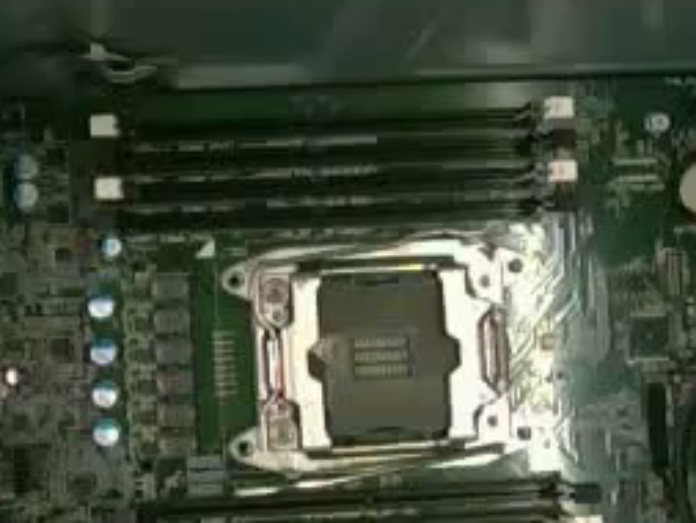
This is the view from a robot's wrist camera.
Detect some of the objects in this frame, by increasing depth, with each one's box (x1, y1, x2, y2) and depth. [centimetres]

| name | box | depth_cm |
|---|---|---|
| black RAM slot | [118, 105, 536, 149] | 35.9 |
| black RAM slot | [116, 138, 536, 182] | 36.0 |
| black RAM slot | [124, 162, 542, 206] | 36.2 |
| black RAM slot | [118, 195, 542, 234] | 36.2 |

